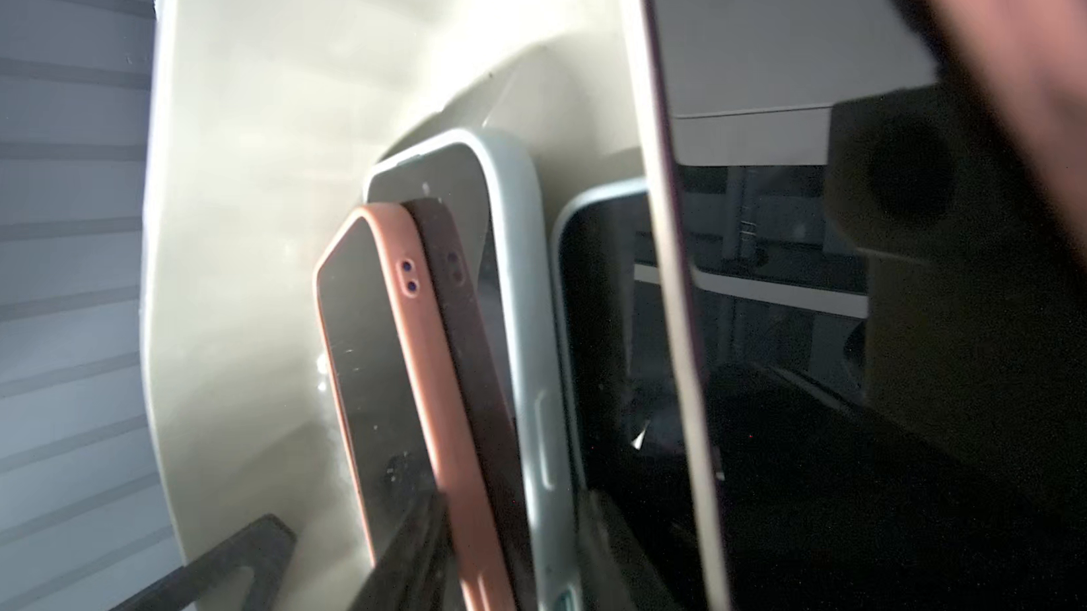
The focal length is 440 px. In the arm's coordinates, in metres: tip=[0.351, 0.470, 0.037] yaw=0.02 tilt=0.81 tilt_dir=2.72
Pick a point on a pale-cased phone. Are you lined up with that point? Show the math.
Pale-cased phone: pixel (520, 284)
Spot straight below the gripper: (524, 516)
Error right in the image ≈ -0.001 m
Error up in the image ≈ 0.047 m
Image right, in the arm's axes = (cos(yaw), sin(yaw)) = (cos(0.02), sin(0.02)) = (1.000, 0.020)
Image up, in the arm's axes = (-sin(yaw), cos(yaw)) = (-0.020, 1.000)
Move = error right × image right + error up × image up = -0.001 × (1.000, 0.020) + 0.047 × (-0.020, 1.000) = (-0.002, 0.047) m
New position = tip + move = (0.351, 0.470) + (-0.002, 0.047) = (0.349, 0.517) m
Distance to move = √((-0.002)² + 0.047²) = 0.047 m
Lined up (within 0.02 m)? 0.047 ≥ 0.02, so no
